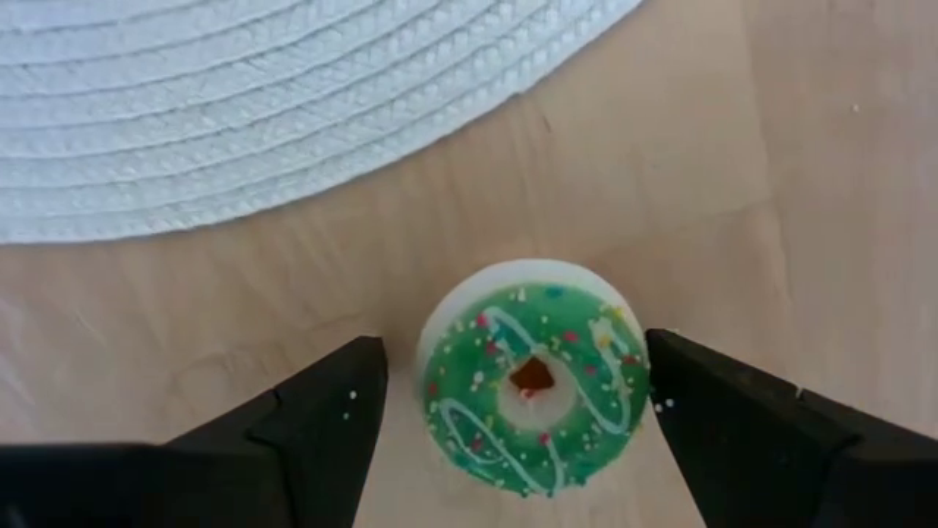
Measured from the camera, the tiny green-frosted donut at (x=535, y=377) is 4 inches away.
